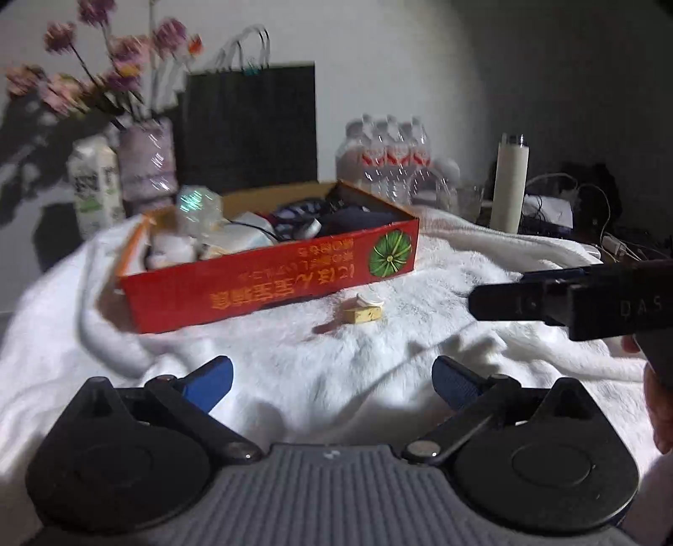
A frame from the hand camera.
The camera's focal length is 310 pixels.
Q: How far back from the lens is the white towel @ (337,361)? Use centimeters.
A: 24.1 centimeters
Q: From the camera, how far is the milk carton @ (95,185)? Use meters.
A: 0.411 meters
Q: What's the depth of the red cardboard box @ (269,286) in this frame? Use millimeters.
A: 306 millimeters
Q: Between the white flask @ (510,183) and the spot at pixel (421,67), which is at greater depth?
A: the spot at pixel (421,67)
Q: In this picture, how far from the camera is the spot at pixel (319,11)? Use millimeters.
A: 506 millimeters
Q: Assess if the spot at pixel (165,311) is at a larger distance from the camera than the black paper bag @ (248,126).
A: no
